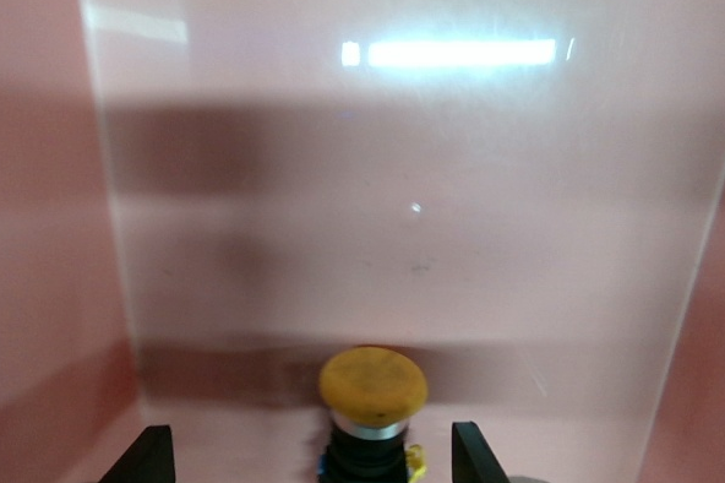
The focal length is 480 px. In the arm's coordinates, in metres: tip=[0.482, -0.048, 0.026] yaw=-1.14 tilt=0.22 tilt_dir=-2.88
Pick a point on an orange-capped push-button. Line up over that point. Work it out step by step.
Orange-capped push-button: at (370, 438)
Where the gripper would land: (319, 381)
Gap right in the picture ≈ 0.020 m
Gap up in the picture ≈ -0.004 m
Picture right, in the arm's axes = (cos(yaw), sin(yaw)) = (cos(-1.14), sin(-1.14)) = (0.418, -0.909)
Picture up, in the arm's axes = (-sin(yaw), cos(yaw)) = (0.909, 0.418)
Move = gap right × picture right + gap up × picture up = 0.020 × (0.418, -0.909) + (-0.004) × (0.909, 0.418) = (0.005, -0.020) m
Goal = tip + move = (0.482, -0.048) + (0.005, -0.020) = (0.487, -0.068) m
Length of the move = √(0.005² + (-0.020)²) = 0.021 m
Already lined up (within 0.02 m)? 0.021 ≥ 0.02, so no
